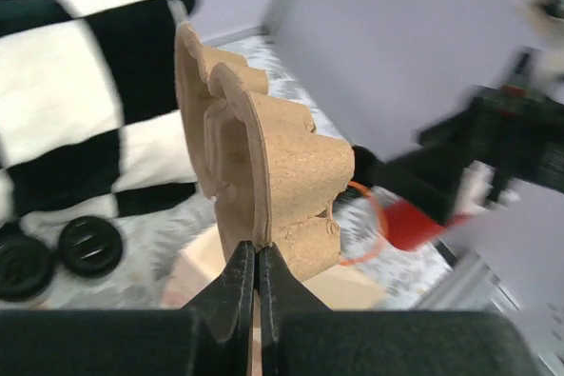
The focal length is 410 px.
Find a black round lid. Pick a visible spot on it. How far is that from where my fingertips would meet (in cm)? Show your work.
Where the fingertips would meet: at (260, 244), depth ≈ 14.9 cm
Black round lid: at (88, 243), depth ≈ 54.3 cm
Ahead = object depth - fingertip depth = 54.3 - 14.9 = 39.4 cm
Right of the fingertips ≈ -23.4 cm
Down from the fingertips ≈ 4.8 cm
Total distance = √(ahead² + right² + down²) = √(39.4² + (-23.4)² + 4.8²) = 46.1 cm
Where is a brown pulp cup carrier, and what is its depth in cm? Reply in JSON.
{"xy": [274, 169], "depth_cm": 13.5}
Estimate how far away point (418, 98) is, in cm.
84.1
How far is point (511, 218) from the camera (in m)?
0.81
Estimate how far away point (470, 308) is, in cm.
82.0
